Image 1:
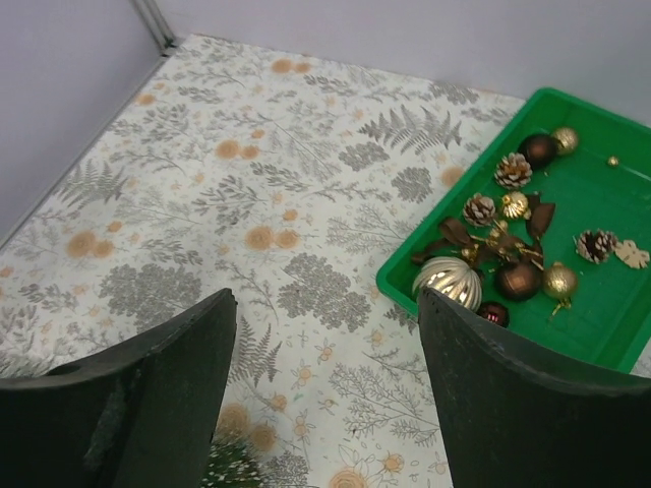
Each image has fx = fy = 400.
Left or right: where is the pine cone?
right
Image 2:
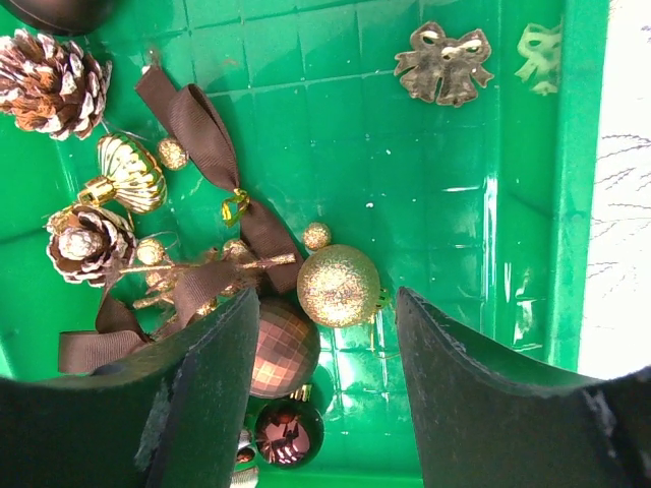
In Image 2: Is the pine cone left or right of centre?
left
